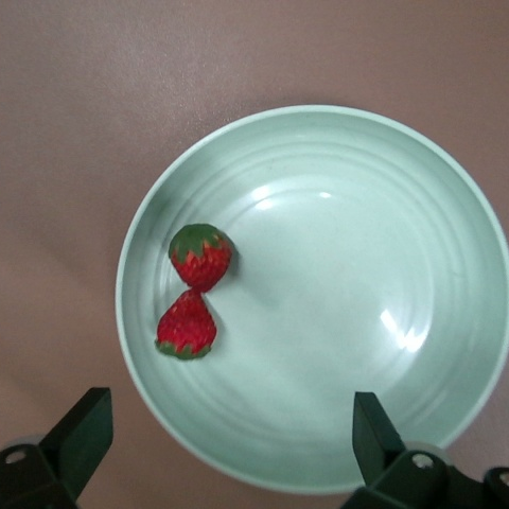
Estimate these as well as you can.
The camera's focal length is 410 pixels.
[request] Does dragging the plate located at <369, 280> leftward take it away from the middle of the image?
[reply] no
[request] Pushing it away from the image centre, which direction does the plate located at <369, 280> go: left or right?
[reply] right
